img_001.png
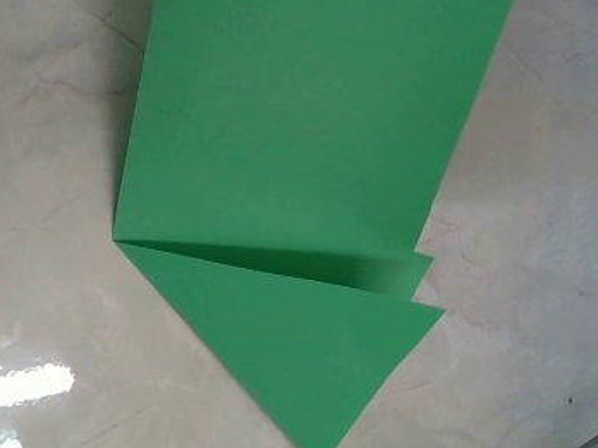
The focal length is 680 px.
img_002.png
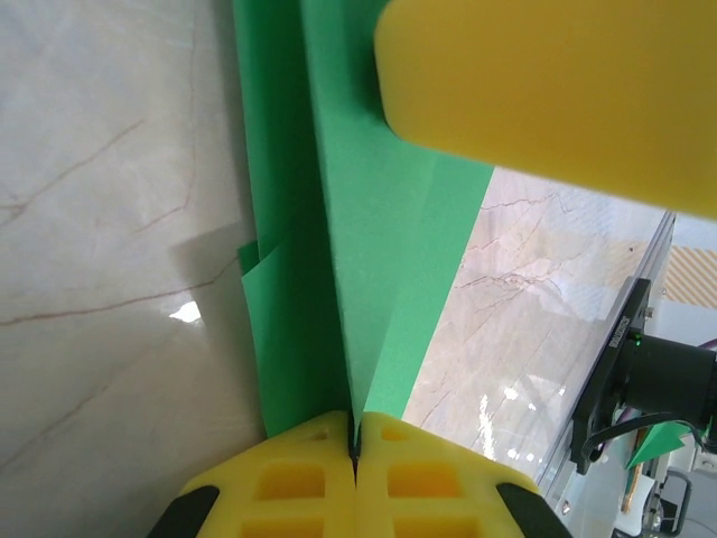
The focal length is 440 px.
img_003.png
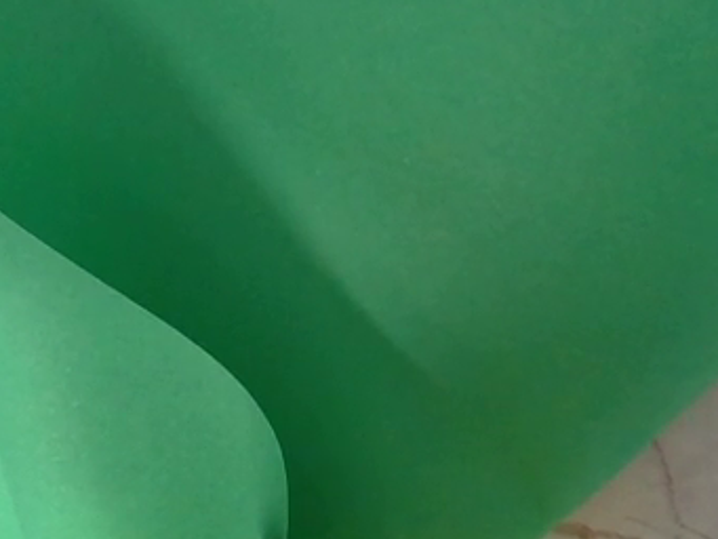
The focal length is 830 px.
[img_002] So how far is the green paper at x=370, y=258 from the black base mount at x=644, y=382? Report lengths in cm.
approx. 35.1 cm
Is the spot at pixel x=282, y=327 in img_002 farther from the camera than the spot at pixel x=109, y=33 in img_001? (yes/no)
no
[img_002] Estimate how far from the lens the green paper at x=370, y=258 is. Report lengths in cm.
approx. 8.0 cm
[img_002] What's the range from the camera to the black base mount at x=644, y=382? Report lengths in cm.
approx. 33.6 cm
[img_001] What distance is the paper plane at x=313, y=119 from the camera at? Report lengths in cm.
approx. 17.5 cm
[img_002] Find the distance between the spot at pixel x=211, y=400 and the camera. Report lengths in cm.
approx. 7.0 cm
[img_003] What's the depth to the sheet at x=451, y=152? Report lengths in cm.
approx. 8.0 cm
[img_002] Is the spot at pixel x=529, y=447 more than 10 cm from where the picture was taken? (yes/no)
yes
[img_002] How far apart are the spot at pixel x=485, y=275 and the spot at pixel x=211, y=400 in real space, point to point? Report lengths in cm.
approx. 10.0 cm
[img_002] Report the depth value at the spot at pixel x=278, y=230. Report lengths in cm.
approx. 7.1 cm
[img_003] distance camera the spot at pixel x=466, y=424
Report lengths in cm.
approx. 8.8 cm
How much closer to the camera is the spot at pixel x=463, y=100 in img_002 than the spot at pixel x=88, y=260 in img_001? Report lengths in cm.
11.7 cm
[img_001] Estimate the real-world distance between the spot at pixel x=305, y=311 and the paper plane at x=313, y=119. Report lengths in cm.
approx. 6.0 cm
